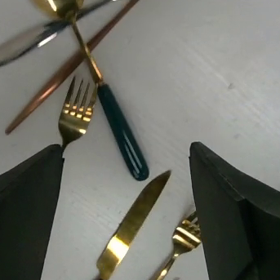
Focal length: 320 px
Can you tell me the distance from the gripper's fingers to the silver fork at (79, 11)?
0.137 m

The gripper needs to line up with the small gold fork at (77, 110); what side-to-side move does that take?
left 0.042 m

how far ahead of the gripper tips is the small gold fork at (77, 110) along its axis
0.082 m

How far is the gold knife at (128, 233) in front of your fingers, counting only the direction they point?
0.012 m

